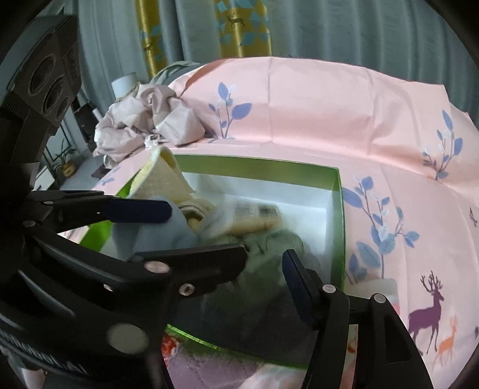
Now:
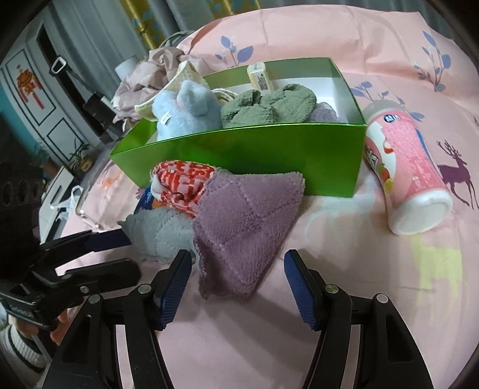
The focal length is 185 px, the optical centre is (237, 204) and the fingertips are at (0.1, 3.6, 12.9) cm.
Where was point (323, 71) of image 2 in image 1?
[324, 183]
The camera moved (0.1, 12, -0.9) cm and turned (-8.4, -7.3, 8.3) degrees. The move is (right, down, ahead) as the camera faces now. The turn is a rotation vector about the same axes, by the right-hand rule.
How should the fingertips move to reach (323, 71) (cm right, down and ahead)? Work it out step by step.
Match in image 1: (324, 183)
Lens distortion: too large to triangulate
Depth by eye ≈ 19.4 cm
Right of the camera ≈ 12.4 cm
Down from the camera ≈ -19.2 cm
Offset = (right, down, depth) - fingertips = (12.4, -19.2, 19.4) - (0.1, 3.6, 12.9) = (12.3, -22.8, 6.5) cm
Between the fingers? no
